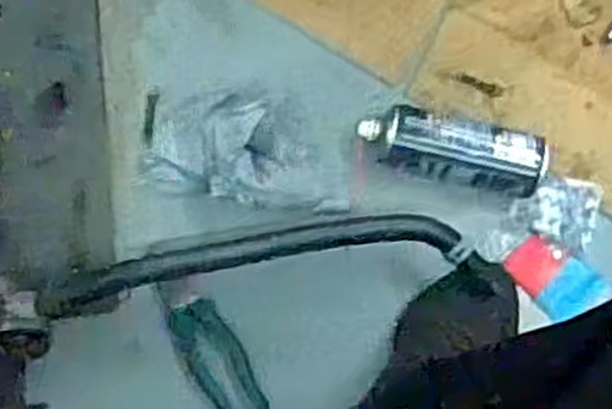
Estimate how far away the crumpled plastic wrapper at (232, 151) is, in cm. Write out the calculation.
Edge pixels: (141, 164), (342, 171)
True size: about 20.2 cm
Size in pixels = sqrt((342 - 141)^2 + (171 - 164)^2) = 201 px
Focal length: about 920 px
Depth = focal length * true size / size in pixels = 920 * 20.2 / 201 = 92.5 cm
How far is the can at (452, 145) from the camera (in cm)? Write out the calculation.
Edge pixels: (357, 126), (546, 172)
True size: about 19.7 cm
Size in pixels = sqrt((546 - 357)^2 + (172 - 126)^2) = 195 px
Depth = focal length * true size / size in pixels = 920 * 19.7 / 195 = 92.9 cm
